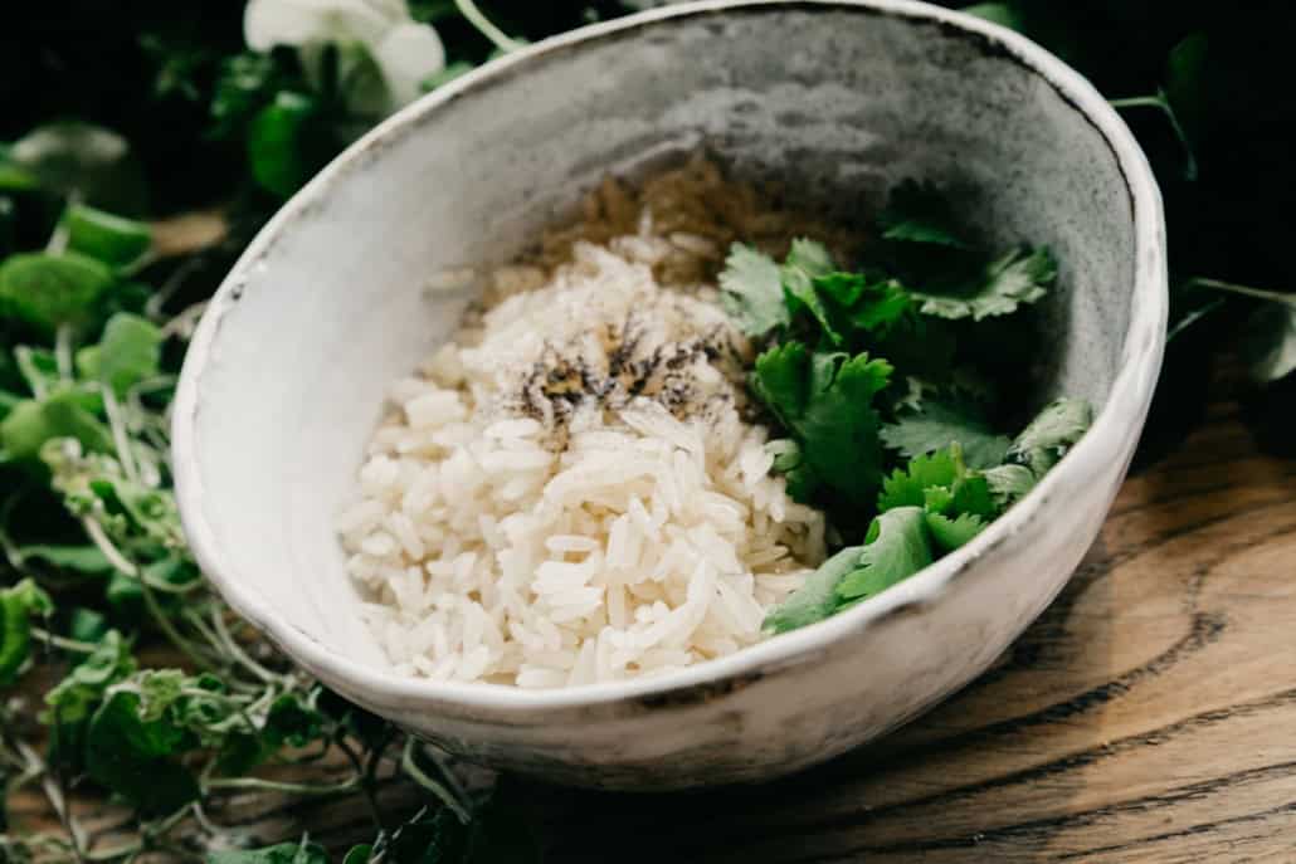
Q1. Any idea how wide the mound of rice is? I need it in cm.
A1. roughly 7.1 centimeters

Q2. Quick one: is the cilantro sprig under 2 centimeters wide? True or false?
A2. false

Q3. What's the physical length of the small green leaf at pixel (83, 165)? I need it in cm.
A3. roughly 2.6 centimeters

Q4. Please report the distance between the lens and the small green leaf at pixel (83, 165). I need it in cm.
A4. roughly 37.0 centimeters

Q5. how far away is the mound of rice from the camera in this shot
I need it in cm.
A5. roughly 25.2 centimeters

